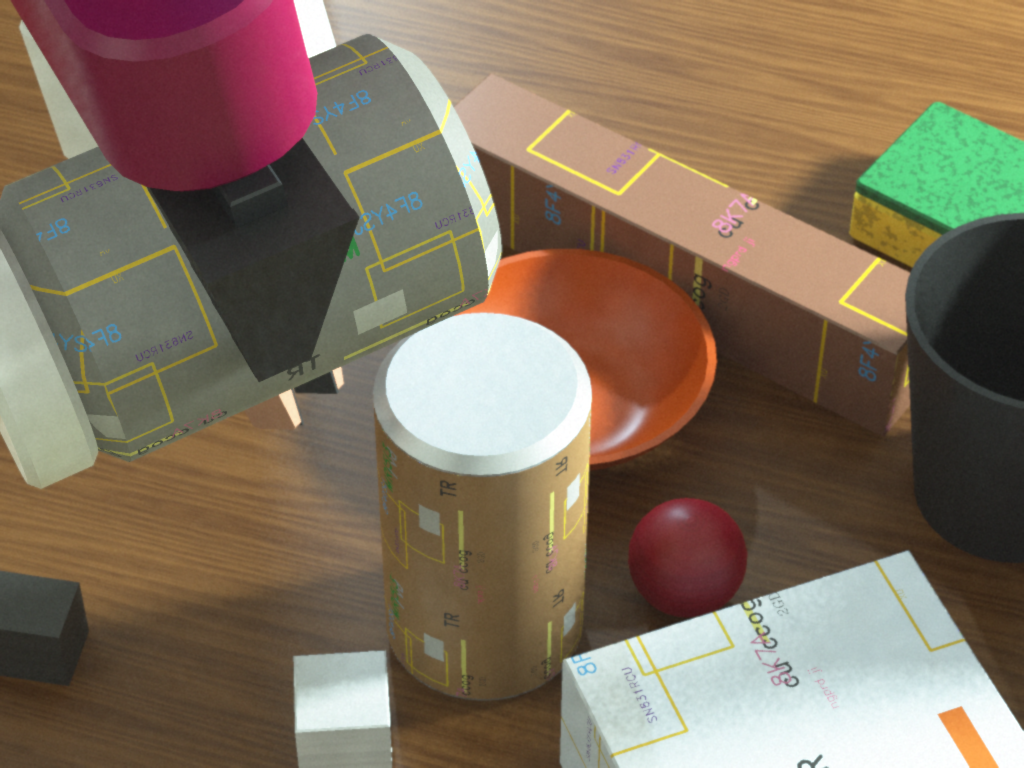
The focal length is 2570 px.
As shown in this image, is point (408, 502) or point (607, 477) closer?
point (408, 502)

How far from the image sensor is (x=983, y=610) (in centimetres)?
86.9

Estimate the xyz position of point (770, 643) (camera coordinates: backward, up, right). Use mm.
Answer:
(-789, -80, 79)

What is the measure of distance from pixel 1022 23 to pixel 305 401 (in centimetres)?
35.9

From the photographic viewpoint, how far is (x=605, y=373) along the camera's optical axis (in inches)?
36.87

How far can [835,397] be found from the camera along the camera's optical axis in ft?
3.03

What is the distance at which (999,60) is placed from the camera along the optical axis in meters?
1.06

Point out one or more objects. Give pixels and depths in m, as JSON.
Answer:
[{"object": "ball", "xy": [687, 557], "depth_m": 0.839}, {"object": "can", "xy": [483, 503], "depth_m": 0.764}]

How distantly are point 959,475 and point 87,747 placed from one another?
0.30 m

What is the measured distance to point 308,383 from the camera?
769 mm

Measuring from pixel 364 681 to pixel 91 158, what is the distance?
0.34 m

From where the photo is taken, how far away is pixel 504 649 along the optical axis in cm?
81.9

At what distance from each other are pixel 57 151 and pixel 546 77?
200 millimetres

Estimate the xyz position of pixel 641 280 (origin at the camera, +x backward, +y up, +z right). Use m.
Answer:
(-0.940, 0.038, 0.047)

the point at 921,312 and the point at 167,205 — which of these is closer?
the point at 167,205

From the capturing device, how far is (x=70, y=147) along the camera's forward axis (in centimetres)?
70.5

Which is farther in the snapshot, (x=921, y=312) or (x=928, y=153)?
(x=928, y=153)

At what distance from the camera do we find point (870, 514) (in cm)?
89.7
